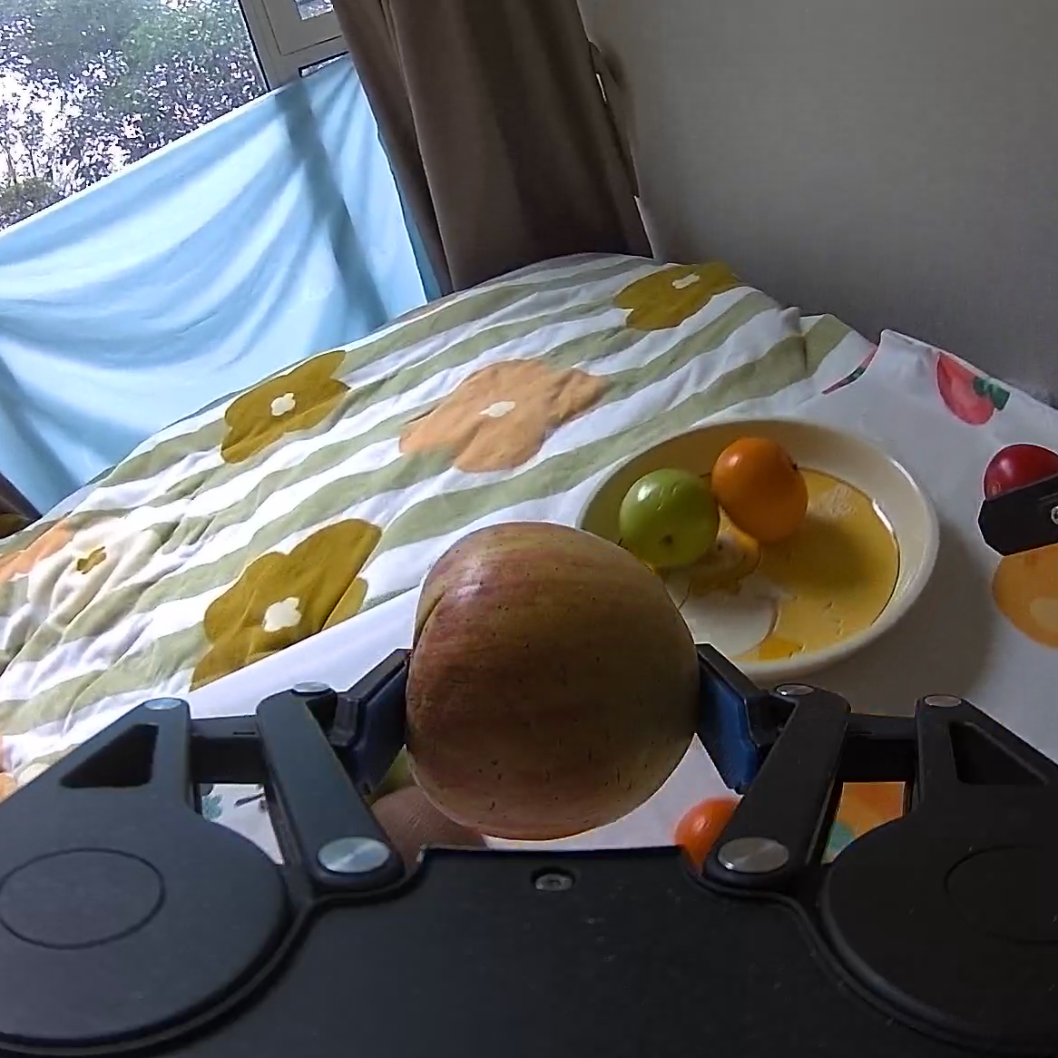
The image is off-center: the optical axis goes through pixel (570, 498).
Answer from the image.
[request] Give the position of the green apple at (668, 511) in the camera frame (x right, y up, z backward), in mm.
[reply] (60, -1, -352)
